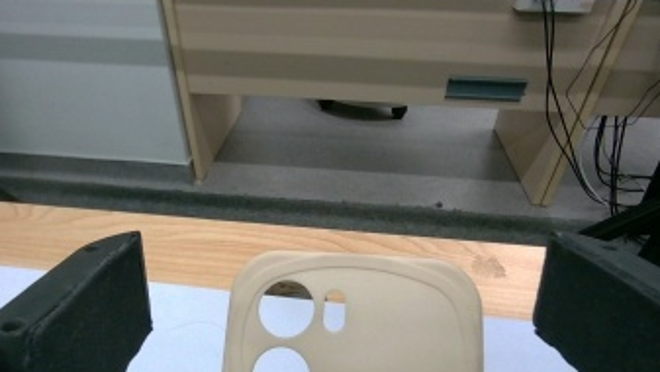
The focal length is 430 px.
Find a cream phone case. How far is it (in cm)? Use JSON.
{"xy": [351, 365], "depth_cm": 13.1}
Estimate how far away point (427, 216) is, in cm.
139.5
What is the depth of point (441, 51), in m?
1.159
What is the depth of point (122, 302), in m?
0.073
